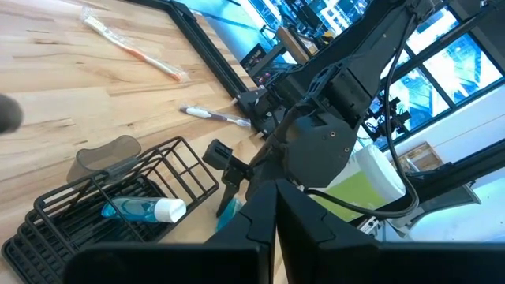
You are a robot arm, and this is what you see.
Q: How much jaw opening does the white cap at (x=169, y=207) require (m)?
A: Close to 0.021 m.
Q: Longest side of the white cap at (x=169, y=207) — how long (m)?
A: Roughly 0.029 m.
